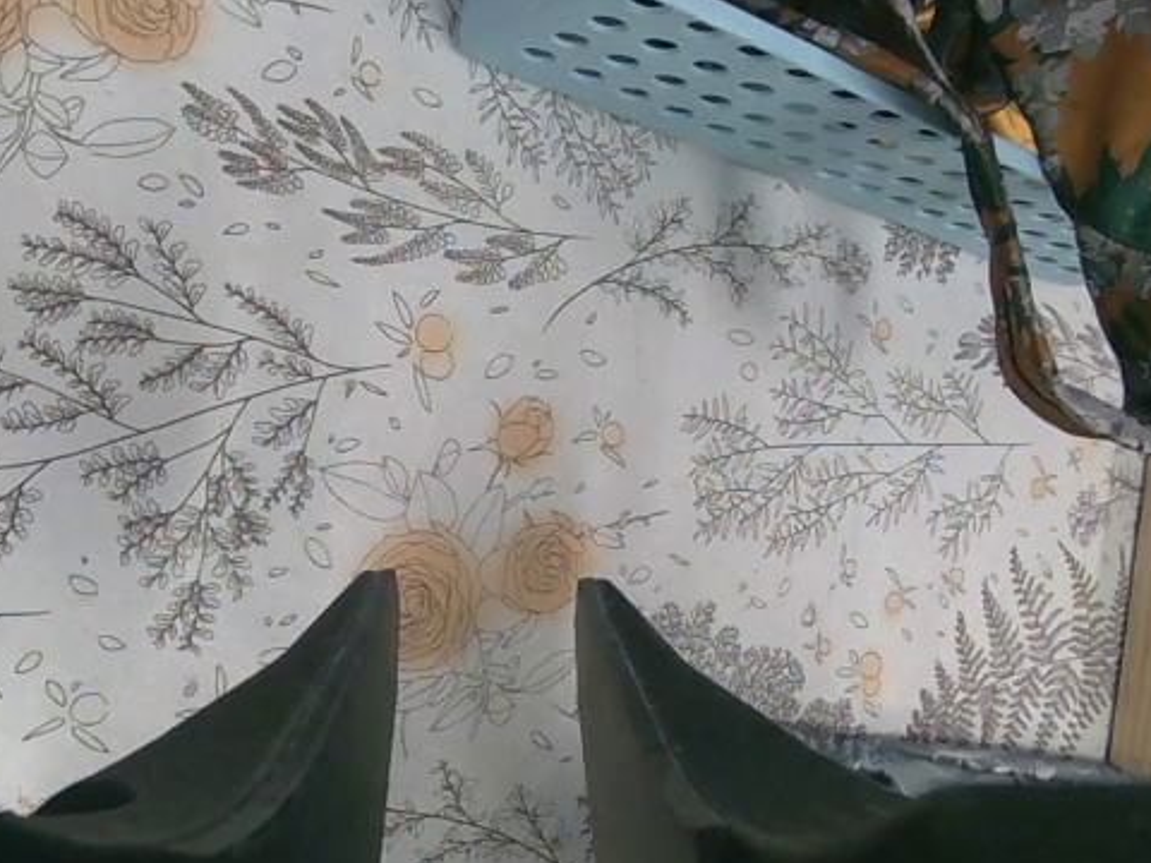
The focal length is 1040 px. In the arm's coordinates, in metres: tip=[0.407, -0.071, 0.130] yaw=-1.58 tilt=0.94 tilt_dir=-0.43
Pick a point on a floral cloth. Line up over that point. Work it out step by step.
Floral cloth: at (73, 300)
Where the gripper would land: (254, 524)
Gap right in the picture ~ -0.041 m
Gap up in the picture ~ 0.053 m
Picture right, in the arm's axes = (cos(yaw), sin(yaw)) = (cos(-1.58), sin(-1.58)) = (-0.009, -1.000)
Picture up, in the arm's axes = (-sin(yaw), cos(yaw)) = (1.000, -0.009)
Move = gap right * picture right + gap up * picture up = -0.041 * (-0.009, -1.000) + 0.053 * (1.000, -0.009) = (0.053, 0.041) m
New position = tip + move = (0.407, -0.071) + (0.053, 0.041) = (0.460, -0.030) m
Distance to move = sqrt(0.053**2 + 0.041**2) = 0.067 m
Lined up before the move (within 0.02 m)? 0.067 >= 0.02, so no
